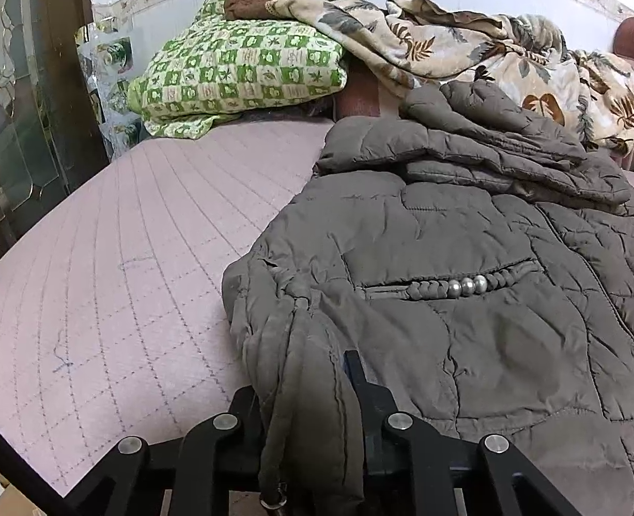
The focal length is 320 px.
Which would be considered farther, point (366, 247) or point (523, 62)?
point (523, 62)

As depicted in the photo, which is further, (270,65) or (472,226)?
(270,65)

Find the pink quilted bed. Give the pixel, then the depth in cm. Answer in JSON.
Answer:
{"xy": [119, 253], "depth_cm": 29.0}

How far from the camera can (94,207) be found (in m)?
0.413

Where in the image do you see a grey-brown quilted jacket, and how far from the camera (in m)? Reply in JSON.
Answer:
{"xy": [496, 294], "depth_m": 0.171}

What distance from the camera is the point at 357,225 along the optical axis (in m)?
0.238

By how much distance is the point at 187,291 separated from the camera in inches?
9.13

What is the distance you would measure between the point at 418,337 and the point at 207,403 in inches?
4.69

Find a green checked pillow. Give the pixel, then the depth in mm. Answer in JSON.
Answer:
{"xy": [238, 72], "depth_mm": 554}

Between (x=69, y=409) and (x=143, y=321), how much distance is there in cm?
8.9

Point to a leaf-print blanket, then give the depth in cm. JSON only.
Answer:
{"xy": [470, 51], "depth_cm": 53.5}

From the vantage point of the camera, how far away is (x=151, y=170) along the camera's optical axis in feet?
1.680

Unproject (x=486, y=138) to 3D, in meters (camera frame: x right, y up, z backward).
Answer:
(0.194, 0.140, -0.311)

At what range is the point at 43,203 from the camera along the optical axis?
2.288 ft

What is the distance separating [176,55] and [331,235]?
0.678 metres

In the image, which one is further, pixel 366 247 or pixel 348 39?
pixel 348 39

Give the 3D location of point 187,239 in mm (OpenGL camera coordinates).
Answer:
(-129, 20, -299)

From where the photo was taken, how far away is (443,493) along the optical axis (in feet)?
0.154

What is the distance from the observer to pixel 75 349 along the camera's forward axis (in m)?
0.185

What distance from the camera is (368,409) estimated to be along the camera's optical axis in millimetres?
80

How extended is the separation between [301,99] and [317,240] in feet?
1.636
